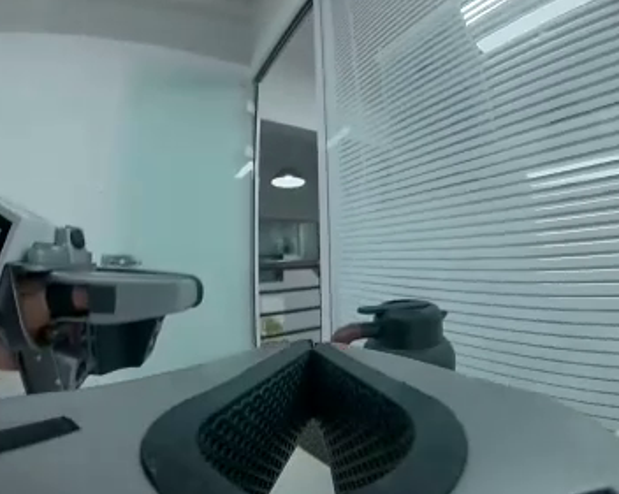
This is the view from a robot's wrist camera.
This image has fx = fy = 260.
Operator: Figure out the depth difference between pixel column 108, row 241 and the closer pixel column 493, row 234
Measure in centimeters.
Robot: 85.3 centimeters.
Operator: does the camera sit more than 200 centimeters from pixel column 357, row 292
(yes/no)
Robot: No.
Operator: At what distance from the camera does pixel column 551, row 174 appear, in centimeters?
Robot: 35.1 centimeters.
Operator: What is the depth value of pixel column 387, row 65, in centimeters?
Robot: 66.5 centimeters.
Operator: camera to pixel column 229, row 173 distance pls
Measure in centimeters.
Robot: 165.1 centimeters.
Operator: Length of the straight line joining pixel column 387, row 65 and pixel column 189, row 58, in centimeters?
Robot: 153.2 centimeters.
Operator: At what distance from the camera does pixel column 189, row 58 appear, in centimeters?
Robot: 146.3 centimeters.
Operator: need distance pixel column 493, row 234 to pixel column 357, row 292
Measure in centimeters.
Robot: 44.1 centimeters.
